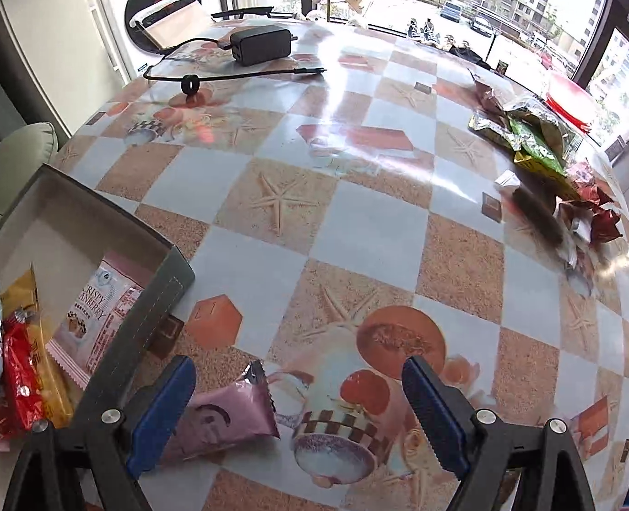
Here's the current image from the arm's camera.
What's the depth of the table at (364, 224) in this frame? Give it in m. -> approx. 0.173 m
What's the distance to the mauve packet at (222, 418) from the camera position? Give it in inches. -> approx. 4.2 in
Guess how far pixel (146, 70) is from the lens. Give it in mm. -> approx. 283 mm
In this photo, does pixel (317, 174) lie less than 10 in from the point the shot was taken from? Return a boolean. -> true
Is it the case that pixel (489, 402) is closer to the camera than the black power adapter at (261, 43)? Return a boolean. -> true
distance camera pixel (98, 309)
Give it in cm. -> approx. 11.8 cm
